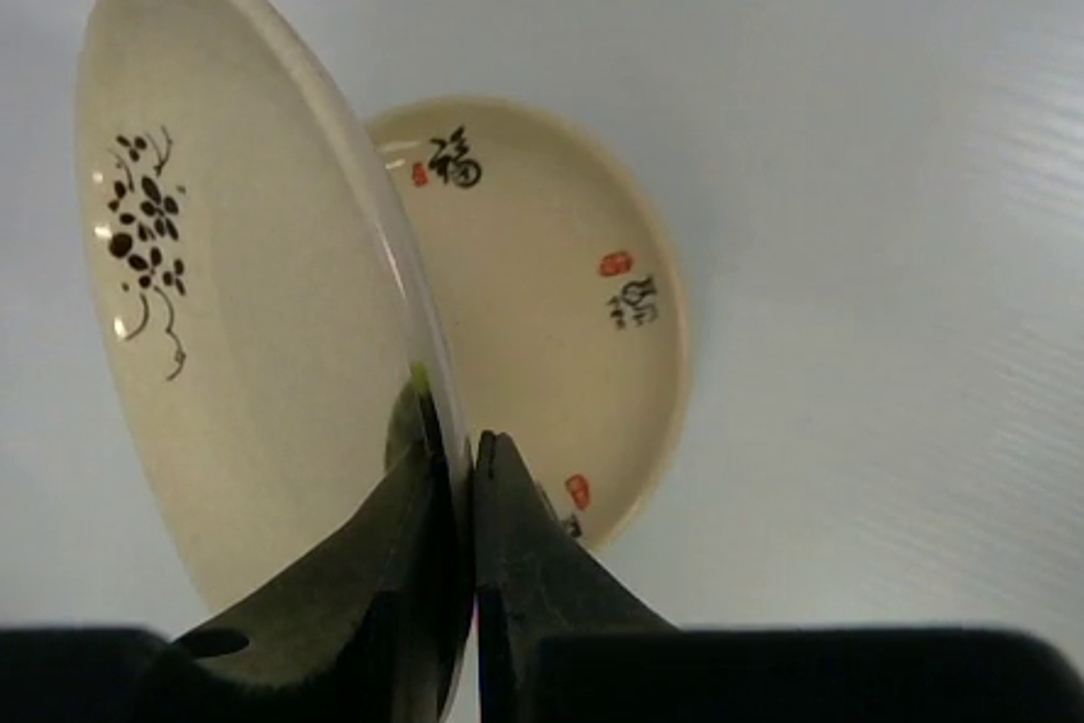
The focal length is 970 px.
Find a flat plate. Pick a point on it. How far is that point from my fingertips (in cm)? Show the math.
Where the fingertips would meet: at (464, 457), depth ≈ 14.9 cm
Flat plate: at (567, 265), depth ≈ 28.6 cm
Ahead = object depth − fingertip depth = 28.6 − 14.9 = 13.7 cm
Right of the fingertips ≈ 2.6 cm
Down from the fingertips ≈ -3.9 cm
Total distance = √(ahead² + right² + down²) = √(13.7² + 2.6² + (-3.9)²) = 14.5 cm
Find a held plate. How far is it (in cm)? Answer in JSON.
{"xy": [225, 277], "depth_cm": 20.7}
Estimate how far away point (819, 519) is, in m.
0.269
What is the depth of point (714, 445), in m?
0.279
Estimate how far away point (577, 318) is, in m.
0.284
